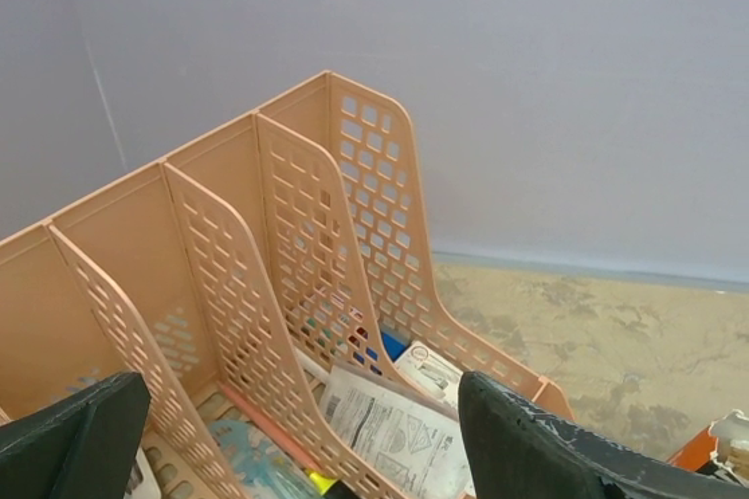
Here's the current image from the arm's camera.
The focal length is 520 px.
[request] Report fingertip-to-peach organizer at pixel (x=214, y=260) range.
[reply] 24cm
